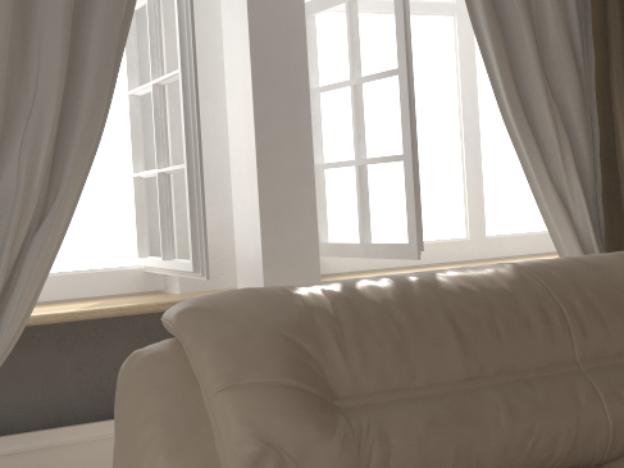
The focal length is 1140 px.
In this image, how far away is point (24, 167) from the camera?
110 inches

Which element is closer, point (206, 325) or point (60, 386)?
point (206, 325)

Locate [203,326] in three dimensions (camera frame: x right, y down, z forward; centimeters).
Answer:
(-23, 19, 238)

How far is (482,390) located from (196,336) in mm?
636

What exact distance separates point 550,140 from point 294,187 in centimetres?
83

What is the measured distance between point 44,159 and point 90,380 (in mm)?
1041

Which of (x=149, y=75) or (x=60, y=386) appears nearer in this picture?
(x=60, y=386)

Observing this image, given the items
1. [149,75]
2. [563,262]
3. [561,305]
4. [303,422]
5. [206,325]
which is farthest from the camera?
[149,75]

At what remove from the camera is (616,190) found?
363 centimetres

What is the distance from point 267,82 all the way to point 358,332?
1.31m

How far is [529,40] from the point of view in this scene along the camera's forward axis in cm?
351

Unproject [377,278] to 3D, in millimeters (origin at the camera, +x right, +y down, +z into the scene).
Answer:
(153, 104, 2646)

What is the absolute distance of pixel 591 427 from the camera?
2532 mm

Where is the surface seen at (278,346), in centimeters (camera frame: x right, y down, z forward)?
(-7, 23, 232)

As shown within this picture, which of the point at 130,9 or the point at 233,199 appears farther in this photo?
the point at 233,199

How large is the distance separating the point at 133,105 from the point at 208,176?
1.11ft

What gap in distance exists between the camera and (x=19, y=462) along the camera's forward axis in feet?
11.2

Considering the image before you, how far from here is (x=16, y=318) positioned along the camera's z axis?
9.19 ft

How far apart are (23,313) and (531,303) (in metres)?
1.23

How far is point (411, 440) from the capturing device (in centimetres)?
232

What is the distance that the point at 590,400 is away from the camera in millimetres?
2551

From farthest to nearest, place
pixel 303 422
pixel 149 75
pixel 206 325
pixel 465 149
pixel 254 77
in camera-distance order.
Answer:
pixel 465 149
pixel 149 75
pixel 254 77
pixel 206 325
pixel 303 422

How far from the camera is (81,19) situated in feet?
9.63
